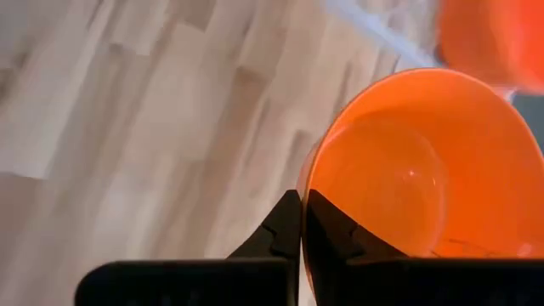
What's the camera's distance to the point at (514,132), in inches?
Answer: The z-distance from the camera to the point at (514,132) is 5.1 in.
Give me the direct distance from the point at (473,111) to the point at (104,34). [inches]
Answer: Measured point to point, the point at (473,111) and the point at (104,34) are 12.3 in apart.
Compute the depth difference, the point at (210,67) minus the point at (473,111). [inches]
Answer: Along the optical axis, the point at (210,67) lies beyond the point at (473,111) by 6.7 in.
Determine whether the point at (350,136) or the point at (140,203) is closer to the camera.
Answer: Between the point at (350,136) and the point at (140,203), the one closer to the camera is the point at (350,136).
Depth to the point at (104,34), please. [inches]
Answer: The point at (104,34) lies at roughly 10.5 in from the camera.
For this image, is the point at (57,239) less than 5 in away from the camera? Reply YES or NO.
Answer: NO
